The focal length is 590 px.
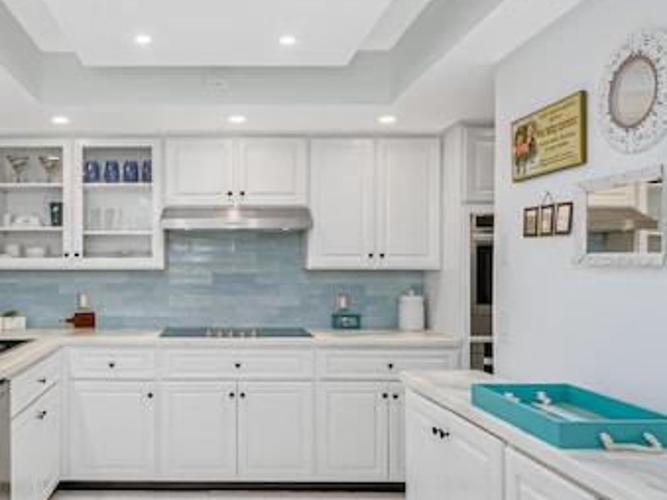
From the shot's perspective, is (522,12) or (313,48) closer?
(522,12)

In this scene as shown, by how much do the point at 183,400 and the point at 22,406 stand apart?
108 cm

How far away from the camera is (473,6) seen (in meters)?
2.49

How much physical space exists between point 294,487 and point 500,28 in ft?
9.06

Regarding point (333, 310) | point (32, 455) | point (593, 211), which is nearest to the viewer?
point (593, 211)

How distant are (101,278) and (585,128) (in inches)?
123

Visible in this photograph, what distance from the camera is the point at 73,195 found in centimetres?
369

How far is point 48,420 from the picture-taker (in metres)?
3.01

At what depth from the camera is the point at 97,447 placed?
336 centimetres

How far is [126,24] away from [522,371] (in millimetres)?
2201

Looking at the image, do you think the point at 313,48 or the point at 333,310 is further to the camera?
the point at 333,310

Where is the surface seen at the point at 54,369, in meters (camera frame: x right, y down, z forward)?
(-1.64, 0.70, 3.18)

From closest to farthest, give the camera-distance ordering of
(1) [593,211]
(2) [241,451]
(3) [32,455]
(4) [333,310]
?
(1) [593,211] → (3) [32,455] → (2) [241,451] → (4) [333,310]

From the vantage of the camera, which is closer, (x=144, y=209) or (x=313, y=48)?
(x=313, y=48)

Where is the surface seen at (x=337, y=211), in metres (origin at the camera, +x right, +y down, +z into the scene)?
(0.00, -0.25, 4.03)

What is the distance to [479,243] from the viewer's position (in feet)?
12.7

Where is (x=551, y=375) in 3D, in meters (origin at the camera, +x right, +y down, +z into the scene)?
(0.81, 0.48, 2.45)

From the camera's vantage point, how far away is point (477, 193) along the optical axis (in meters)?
3.92

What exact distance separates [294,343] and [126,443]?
1.20m

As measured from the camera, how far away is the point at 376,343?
3717mm

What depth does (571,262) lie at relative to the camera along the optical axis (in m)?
2.35

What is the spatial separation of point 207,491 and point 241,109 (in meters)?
2.35

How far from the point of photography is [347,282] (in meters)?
4.34
